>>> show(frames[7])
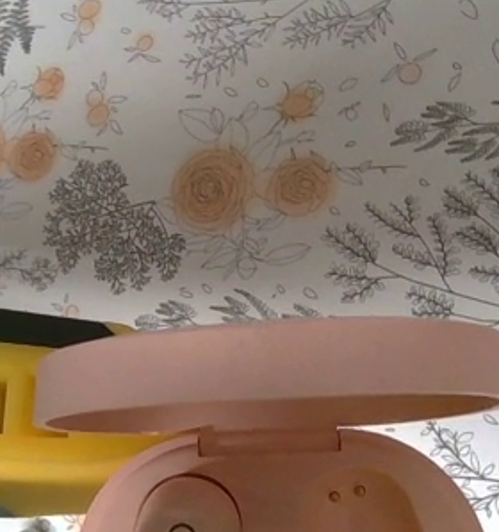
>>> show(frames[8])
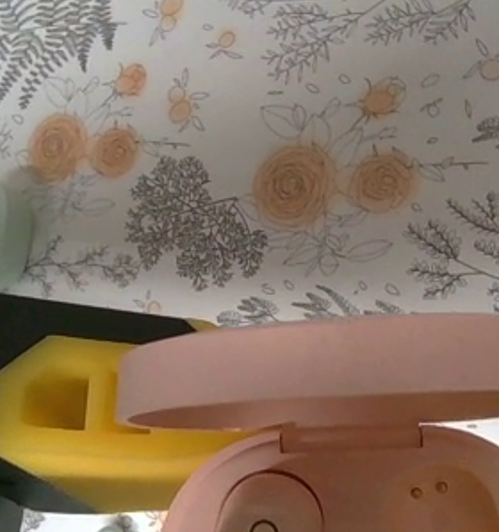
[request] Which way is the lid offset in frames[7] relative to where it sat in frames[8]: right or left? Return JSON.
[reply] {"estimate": "left"}
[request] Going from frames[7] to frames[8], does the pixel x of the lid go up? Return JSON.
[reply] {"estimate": "yes"}
